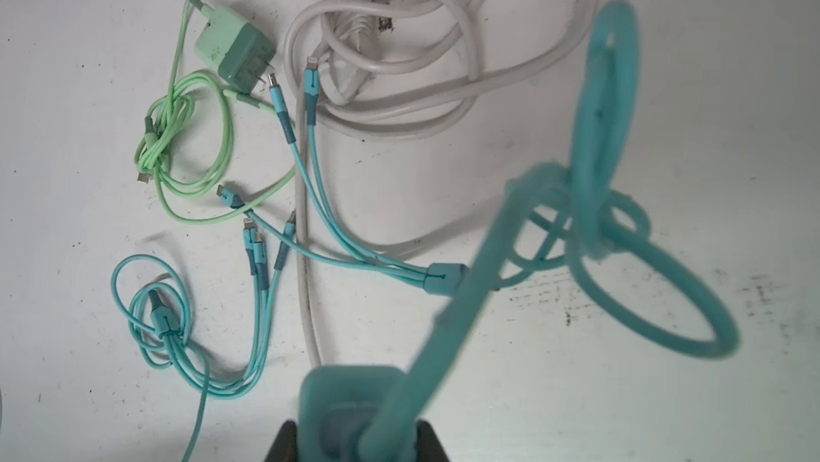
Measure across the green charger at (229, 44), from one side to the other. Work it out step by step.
Physical size ~ 4.2 cm
Edges: (210, 69), (248, 21)
Size in pixels = sqrt((248 - 210)**2 + (69 - 21)**2) = 61 px
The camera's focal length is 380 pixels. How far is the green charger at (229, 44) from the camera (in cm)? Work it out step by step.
Distance = focal length * physical size / size in pixels = 380 * 4.2 / 61 = 26.2 cm
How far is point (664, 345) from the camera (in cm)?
18.4
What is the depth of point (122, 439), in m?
0.303
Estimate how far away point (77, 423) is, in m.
0.323
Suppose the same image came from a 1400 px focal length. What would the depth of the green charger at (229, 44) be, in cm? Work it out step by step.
Distance = focal length * physical size / size in pixels = 1400 * 4.2 / 61 = 96.4 cm
